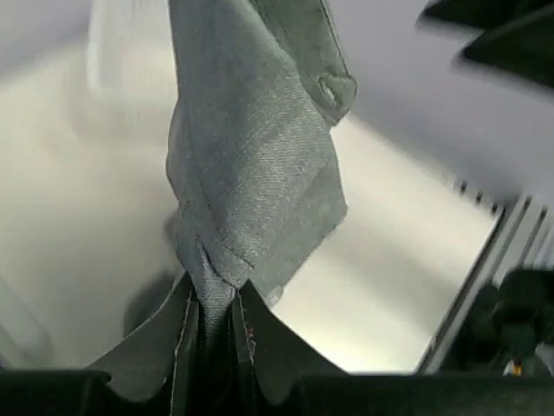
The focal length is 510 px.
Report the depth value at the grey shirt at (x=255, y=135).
11.2 centimetres
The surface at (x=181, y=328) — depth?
9.5 centimetres
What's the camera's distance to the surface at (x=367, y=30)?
85.9 centimetres
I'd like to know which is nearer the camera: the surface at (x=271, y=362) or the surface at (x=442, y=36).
The surface at (x=271, y=362)
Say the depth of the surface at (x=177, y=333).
9.2 centimetres
